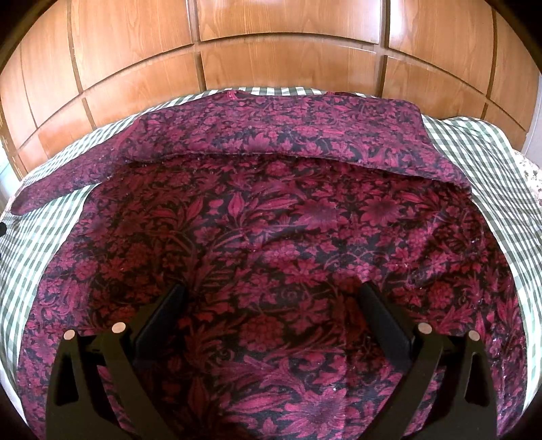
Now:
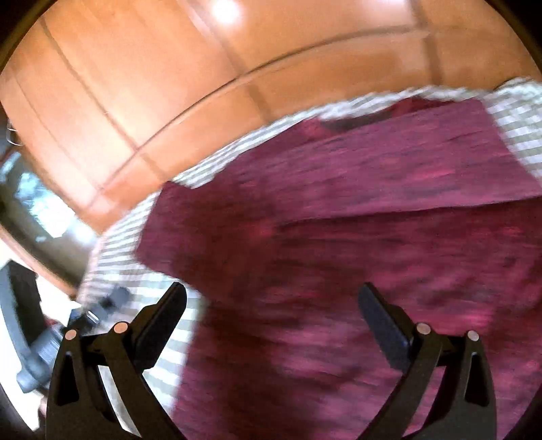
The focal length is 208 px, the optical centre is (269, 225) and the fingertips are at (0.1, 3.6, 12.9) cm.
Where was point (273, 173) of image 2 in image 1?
[179, 116]
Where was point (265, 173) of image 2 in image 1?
[173, 115]
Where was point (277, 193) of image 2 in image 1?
[175, 129]
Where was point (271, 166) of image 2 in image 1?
[181, 111]
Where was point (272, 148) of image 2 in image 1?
[191, 104]
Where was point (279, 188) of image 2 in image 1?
[178, 125]
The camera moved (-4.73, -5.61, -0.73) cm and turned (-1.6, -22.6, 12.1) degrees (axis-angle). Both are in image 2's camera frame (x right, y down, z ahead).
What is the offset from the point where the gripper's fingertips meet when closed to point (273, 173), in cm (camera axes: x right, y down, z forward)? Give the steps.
In image 1: (179, 116)
Lens distortion: too large to triangulate
Depth by eye ~ 23.0 cm
Right of the camera ~ 0.4 cm
Down from the camera ~ -5.9 cm
From the fingertips = (right, down, depth) - fingertips = (0.4, -5.9, 23.0) - (0.1, 3.6, 12.9) = (0.3, -9.5, 10.1) cm
Would closing now pinch that exact spot? no
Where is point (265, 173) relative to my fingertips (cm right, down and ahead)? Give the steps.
In image 1: (173, 115)
Lens distortion: too large to triangulate
Depth by eye ~ 23.7 cm
Right of the camera ~ -0.4 cm
Down from the camera ~ -6.1 cm
From the fingertips = (right, down, depth) - fingertips = (-0.4, -6.1, 23.7) - (0.1, 3.6, 12.9) = (-0.5, -9.7, 10.8) cm
Would closing now pinch that exact spot? no
